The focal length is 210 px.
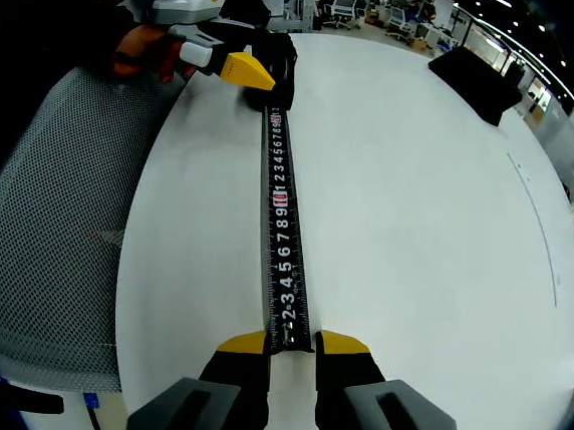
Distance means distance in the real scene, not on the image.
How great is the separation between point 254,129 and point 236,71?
0.07m

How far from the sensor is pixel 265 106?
0.705 feet

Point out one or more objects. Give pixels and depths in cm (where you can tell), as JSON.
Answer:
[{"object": "blade", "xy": [281, 192], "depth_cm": 16.1}, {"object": "grey mesh seat", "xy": [50, 223]}]

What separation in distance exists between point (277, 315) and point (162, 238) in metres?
0.12

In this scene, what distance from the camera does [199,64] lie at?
0.14 m

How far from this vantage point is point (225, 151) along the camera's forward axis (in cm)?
19.4

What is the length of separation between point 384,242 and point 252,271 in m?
0.10

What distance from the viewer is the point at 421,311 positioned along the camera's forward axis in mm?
125

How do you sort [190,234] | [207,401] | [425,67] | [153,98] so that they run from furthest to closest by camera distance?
1. [425,67]
2. [153,98]
3. [190,234]
4. [207,401]

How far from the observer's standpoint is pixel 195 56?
131mm

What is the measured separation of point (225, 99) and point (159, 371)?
29.7cm

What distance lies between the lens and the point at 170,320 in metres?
0.12

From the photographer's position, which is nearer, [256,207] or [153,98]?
[256,207]

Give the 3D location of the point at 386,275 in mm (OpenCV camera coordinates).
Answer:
(73, 44, 140)

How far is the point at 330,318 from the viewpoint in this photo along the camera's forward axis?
0.417 feet

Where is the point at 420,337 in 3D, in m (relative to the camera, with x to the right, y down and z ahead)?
(0.100, 0.090, 0.116)

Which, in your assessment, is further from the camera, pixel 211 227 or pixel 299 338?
pixel 211 227

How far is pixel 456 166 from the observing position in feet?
0.62
